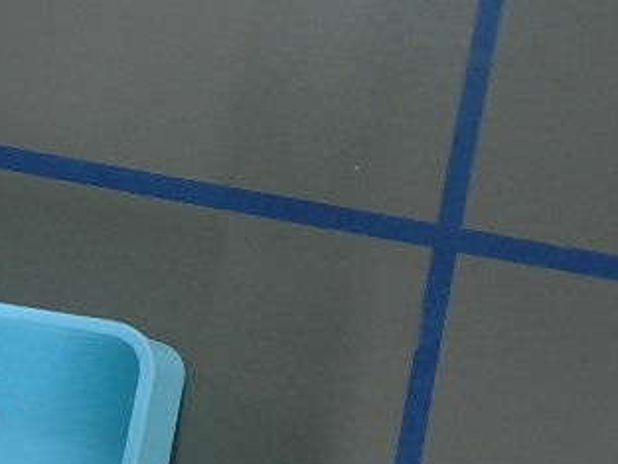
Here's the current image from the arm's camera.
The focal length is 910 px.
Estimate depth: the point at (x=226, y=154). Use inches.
About 15.6 in
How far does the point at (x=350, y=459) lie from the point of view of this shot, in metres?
About 0.379 m
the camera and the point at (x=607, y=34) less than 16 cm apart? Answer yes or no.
No
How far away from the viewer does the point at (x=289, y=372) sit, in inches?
About 15.1 in
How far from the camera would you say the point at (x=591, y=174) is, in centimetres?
About 38.8 cm
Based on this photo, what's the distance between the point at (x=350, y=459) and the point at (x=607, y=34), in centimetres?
About 21.1 cm
